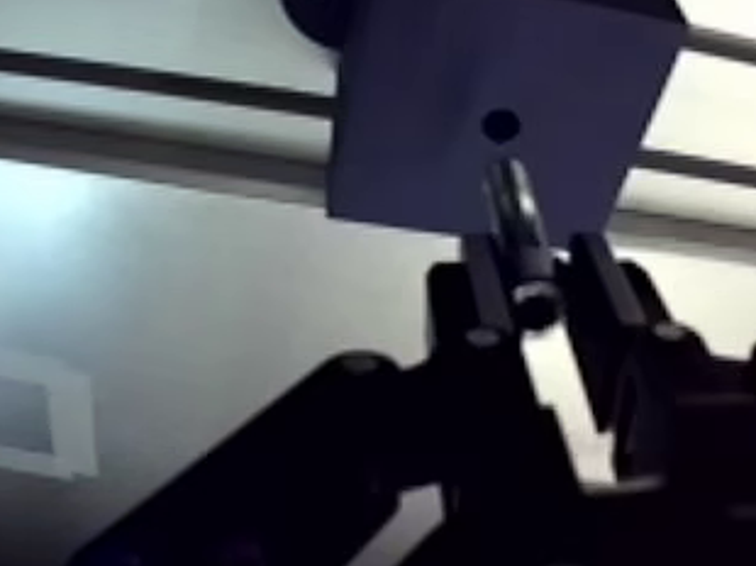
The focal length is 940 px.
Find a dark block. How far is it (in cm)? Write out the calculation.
Location: (518, 18)
Edges: (349, 36), (657, 97)
Span in pixels = sqrt((657 - 349)^2 + (97 - 36)^2) = 314 px
Real span ≈ 7.6 cm
Depth = focal length * real span / span in pixels = 940 * 7.6 / 314 = 22.8 cm
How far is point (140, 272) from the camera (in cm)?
33.9
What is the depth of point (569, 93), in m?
0.220
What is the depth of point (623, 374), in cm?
14.0
